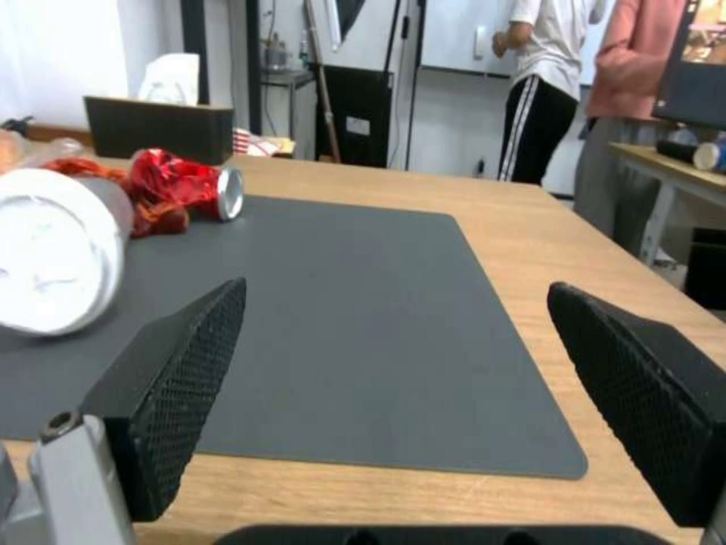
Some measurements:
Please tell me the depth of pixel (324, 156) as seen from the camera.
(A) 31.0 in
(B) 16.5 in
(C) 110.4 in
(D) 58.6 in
(C) 110.4 in
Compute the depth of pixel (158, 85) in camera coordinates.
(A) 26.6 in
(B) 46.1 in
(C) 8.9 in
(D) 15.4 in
(A) 26.6 in
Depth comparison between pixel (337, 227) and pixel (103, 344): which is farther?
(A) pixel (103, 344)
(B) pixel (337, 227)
(B) pixel (337, 227)
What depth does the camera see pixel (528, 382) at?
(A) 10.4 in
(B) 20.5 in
(A) 10.4 in
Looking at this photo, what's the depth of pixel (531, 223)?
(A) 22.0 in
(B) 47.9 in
(A) 22.0 in
